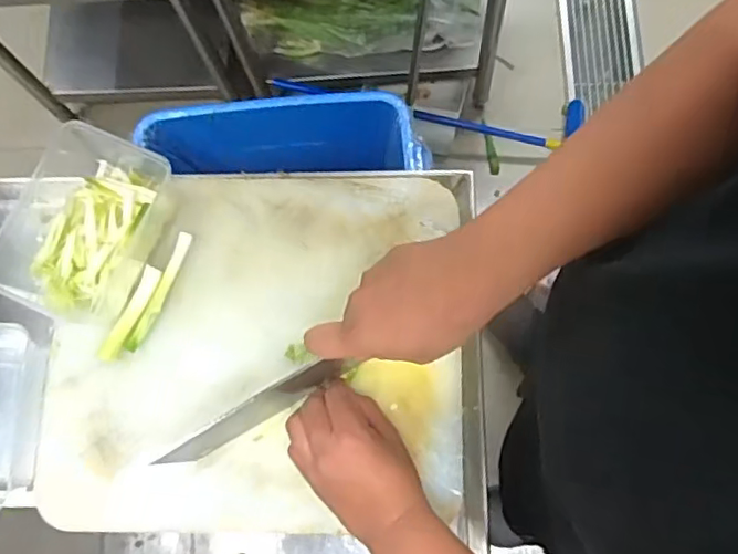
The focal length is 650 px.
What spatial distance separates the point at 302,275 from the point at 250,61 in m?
0.943

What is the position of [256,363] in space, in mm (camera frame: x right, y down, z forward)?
(-106, 82, 614)

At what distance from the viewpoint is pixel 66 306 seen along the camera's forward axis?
631mm

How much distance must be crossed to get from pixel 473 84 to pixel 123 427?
122.1cm

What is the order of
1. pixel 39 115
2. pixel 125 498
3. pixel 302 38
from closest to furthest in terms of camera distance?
pixel 125 498 → pixel 302 38 → pixel 39 115

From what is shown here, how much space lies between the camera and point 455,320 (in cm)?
44.3

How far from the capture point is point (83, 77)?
1688 millimetres

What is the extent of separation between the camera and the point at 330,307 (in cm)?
61.7

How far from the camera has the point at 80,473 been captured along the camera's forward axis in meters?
0.599

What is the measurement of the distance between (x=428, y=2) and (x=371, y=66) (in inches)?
8.22

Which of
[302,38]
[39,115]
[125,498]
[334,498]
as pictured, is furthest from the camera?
[39,115]

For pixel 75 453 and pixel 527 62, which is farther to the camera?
pixel 527 62

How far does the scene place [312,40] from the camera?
56.76 inches

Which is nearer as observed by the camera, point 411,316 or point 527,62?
point 411,316

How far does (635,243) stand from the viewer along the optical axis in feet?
1.268

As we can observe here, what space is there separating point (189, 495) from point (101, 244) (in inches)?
9.71

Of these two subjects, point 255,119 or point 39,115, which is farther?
point 39,115

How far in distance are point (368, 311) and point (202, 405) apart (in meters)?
0.235

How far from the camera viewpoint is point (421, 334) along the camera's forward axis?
1.493 ft

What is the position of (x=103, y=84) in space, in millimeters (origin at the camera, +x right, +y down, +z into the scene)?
(-681, -492, 1709)

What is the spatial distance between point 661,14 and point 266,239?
1.626 meters

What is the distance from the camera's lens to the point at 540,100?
5.196 feet

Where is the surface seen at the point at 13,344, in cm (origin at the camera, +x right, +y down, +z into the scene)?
(-37.0, 7.1, 68.8)
